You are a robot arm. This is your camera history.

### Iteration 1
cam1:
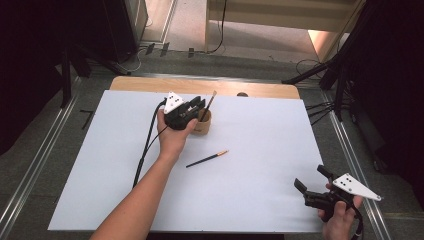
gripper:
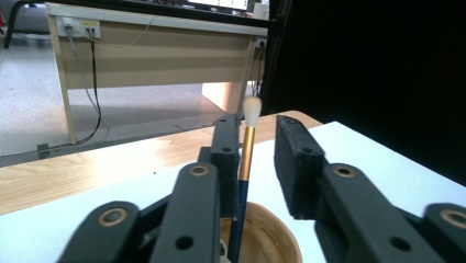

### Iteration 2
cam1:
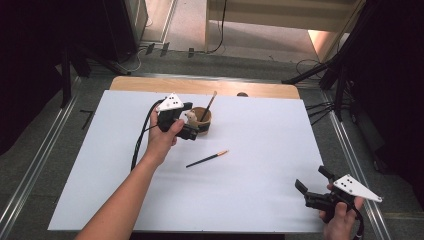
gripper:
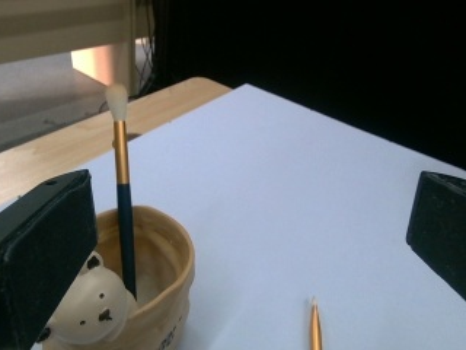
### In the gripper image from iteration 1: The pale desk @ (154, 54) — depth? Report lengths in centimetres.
137 cm

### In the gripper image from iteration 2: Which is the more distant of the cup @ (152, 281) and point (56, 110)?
point (56, 110)

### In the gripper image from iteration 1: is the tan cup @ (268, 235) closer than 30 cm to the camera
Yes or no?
yes

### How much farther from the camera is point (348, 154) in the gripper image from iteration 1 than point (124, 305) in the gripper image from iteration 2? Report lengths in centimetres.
27 cm

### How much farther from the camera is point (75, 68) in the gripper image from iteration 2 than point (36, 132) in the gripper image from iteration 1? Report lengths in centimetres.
64 cm

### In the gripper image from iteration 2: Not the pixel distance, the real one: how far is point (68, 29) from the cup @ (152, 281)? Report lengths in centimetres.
156 cm

